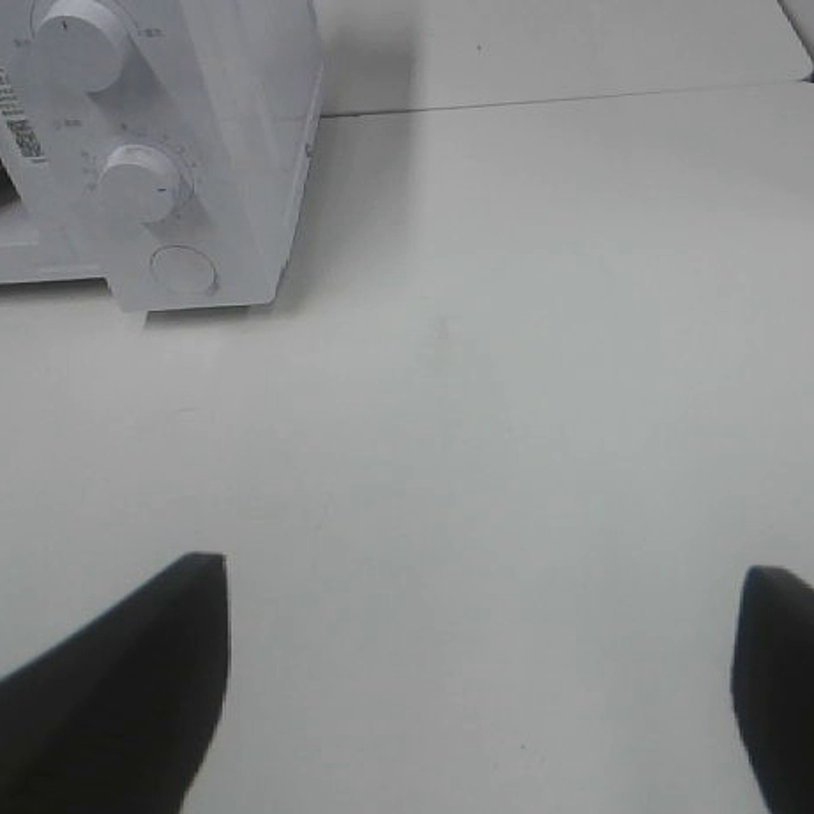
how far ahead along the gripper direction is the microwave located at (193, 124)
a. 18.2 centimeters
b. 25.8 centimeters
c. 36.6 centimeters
c.
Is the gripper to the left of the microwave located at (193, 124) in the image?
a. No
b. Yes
a.
